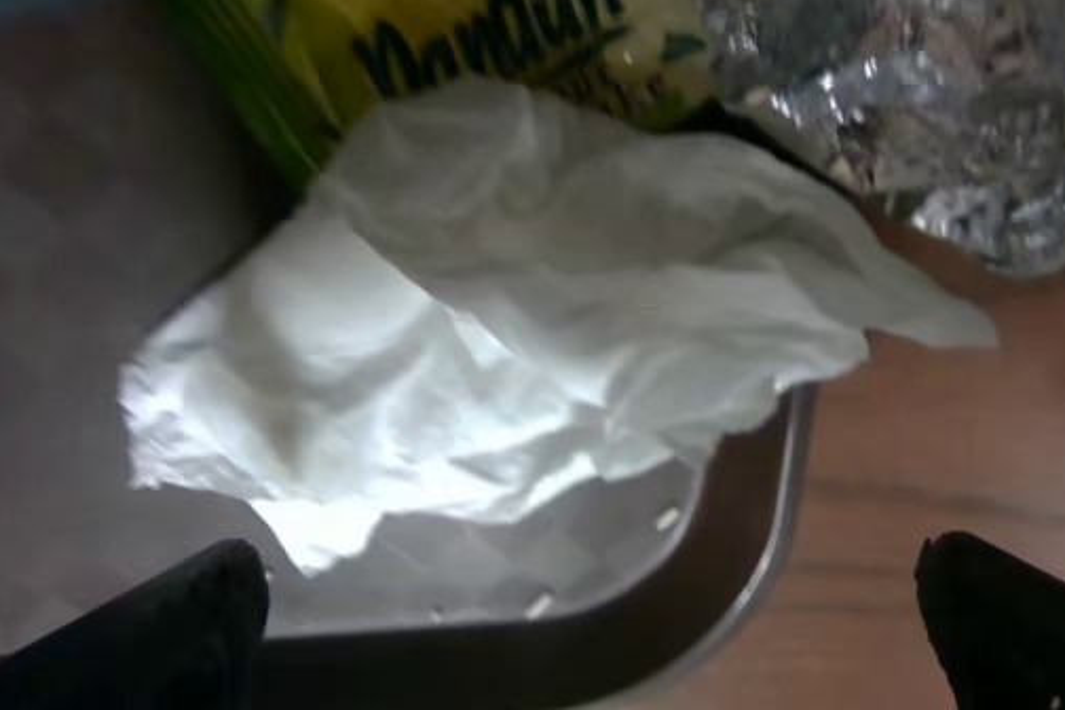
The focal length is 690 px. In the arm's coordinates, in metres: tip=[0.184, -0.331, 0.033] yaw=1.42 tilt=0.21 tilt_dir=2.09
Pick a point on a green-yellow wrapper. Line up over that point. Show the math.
Green-yellow wrapper: at (463, 24)
Spot straight below the gripper: (565, 482)
Gap right in the image ≈ -0.013 m
Gap up in the image ≈ 0.072 m
Image right, in the arm's axes = (cos(yaw), sin(yaw)) = (cos(1.42), sin(1.42)) = (0.150, 0.989)
Image up, in the arm's axes = (-sin(yaw), cos(yaw)) = (-0.989, 0.150)
Move = gap right × image right + gap up × image up = -0.013 × (0.150, 0.989) + 0.072 × (-0.989, 0.150) = (-0.073, -0.002) m
Target = tip + move = (0.184, -0.331) + (-0.073, -0.002) = (0.111, -0.333) m
Distance to move = √((-0.073)² + (-0.002)²) = 0.073 m
Lined up to begin with (within 0.02 m)? 0.073 ≥ 0.02, so no
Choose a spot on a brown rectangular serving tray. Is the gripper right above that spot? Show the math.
Brown rectangular serving tray: at (759, 563)
Spot straight below the gripper: (565, 482)
Gap right in the image ≈ 0.042 m
Gap up in the image ≈ -0.028 m
Image right, in the arm's axes = (cos(yaw), sin(yaw)) = (cos(1.42), sin(1.42)) = (0.150, 0.989)
Image up, in the arm's axes = (-sin(yaw), cos(yaw)) = (-0.989, 0.150)
Move = gap right × image right + gap up × image up = 0.042 × (0.150, 0.989) + (-0.028) × (-0.989, 0.150) = (0.034, 0.037) m
Target = tip + move = (0.184, -0.331) + (0.034, 0.037) = (0.218, -0.294) m
Distance to move = √(0.034² + 0.037²) = 0.050 m
Lined up (within 0.02 m)? 0.050 ≥ 0.02, so no
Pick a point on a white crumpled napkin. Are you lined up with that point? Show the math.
White crumpled napkin: at (527, 351)
Spot straight below the gripper: (565, 482)
Gap right in the image ≈ -0.006 m
Gap up in the image ≈ 0.027 m
Image right, in the arm's axes = (cos(yaw), sin(yaw)) = (cos(1.42), sin(1.42)) = (0.150, 0.989)
Image up, in the arm's axes = (-sin(yaw), cos(yaw)) = (-0.989, 0.150)
Move = gap right × image right + gap up × image up = -0.006 × (0.150, 0.989) + 0.027 × (-0.989, 0.150) = (-0.028, -0.002) m
Target = tip + move = (0.184, -0.331) + (-0.028, -0.002) = (0.156, -0.333) m
Distance to move = √((-0.028)² + (-0.002)²) = 0.028 m
Lined up (within 0.02 m)? 0.028 ≥ 0.02, so no
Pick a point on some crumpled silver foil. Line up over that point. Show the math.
Crumpled silver foil: at (970, 77)
Spot straight below the gripper: (565, 482)
Gap right in the image ≈ 0.054 m
Gap up in the image ≈ 0.066 m
Image right, in the arm's axes = (cos(yaw), sin(yaw)) = (cos(1.42), sin(1.42)) = (0.150, 0.989)
Image up, in the arm's axes = (-sin(yaw), cos(yaw)) = (-0.989, 0.150)
Move = gap right × image right + gap up × image up = 0.054 × (0.150, 0.989) + 0.066 × (-0.989, 0.150) = (-0.057, 0.063) m
Target = tip + move = (0.184, -0.331) + (-0.057, 0.063) = (0.127, -0.268) m
Distance to move = √((-0.057)² + 0.063²) = 0.085 m
Lined up to begin with (within 0.02 m)? 0.085 ≥ 0.02, so no
